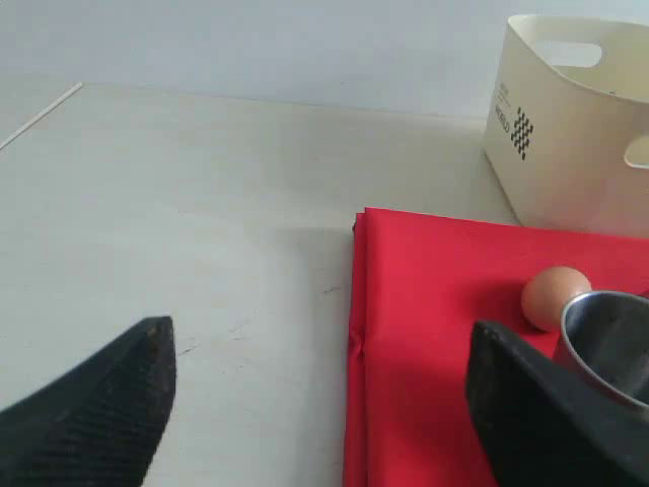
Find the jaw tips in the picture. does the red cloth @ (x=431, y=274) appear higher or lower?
Higher.
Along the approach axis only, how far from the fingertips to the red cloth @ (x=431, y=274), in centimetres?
22.5 centimetres.
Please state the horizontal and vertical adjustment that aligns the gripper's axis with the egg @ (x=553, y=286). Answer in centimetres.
Right by 14.8 centimetres, then down by 8.3 centimetres.
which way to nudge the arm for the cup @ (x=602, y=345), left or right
Right.
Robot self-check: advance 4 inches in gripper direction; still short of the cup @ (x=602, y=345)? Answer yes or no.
Yes.
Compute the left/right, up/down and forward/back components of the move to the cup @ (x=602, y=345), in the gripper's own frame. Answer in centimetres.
Right by 14.5 centimetres, then down by 8.2 centimetres, then forward by 12.4 centimetres.
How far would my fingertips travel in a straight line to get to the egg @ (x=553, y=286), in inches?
10.1 inches.
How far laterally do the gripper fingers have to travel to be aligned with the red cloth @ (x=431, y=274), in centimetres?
Right by 7.7 centimetres.
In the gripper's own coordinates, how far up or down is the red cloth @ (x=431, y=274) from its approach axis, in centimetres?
Down by 9.1 centimetres.
